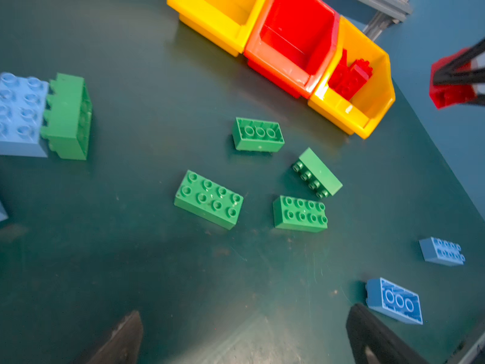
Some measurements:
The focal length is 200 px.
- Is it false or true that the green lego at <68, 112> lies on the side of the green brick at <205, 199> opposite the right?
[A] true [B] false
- [A]
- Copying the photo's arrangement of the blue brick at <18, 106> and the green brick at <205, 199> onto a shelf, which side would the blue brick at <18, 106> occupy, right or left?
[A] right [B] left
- [B]
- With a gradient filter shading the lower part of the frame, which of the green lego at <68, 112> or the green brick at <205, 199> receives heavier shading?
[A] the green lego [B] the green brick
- [B]
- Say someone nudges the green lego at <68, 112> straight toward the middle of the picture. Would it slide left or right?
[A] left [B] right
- [B]
